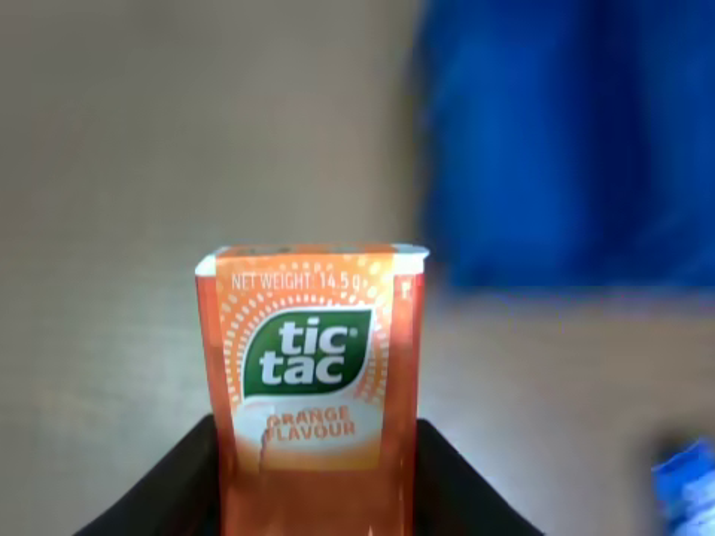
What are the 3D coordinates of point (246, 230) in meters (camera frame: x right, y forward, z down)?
(-0.062, 0.262, -0.021)

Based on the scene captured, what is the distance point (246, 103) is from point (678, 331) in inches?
10.66

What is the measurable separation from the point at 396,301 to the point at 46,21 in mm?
308

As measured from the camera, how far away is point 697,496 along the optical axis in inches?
10.56

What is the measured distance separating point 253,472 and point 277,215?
0.652 feet

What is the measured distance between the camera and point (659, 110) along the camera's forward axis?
0.268m

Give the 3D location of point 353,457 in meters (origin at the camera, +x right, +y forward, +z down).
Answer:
(-0.001, 0.080, 0.031)

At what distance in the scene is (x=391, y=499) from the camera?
0.081m

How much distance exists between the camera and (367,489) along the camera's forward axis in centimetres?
8.0

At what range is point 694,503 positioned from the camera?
0.267 metres

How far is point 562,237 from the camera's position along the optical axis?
26.2cm

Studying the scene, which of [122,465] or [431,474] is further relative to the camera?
[122,465]

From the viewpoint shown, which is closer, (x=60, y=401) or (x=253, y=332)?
(x=253, y=332)

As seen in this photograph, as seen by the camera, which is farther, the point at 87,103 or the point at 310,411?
the point at 87,103

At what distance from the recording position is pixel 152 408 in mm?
243

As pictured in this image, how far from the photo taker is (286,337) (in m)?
0.077

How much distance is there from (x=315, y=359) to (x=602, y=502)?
0.824 feet

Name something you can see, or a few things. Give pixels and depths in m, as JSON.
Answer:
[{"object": "orange box", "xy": [310, 389], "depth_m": 0.078}]
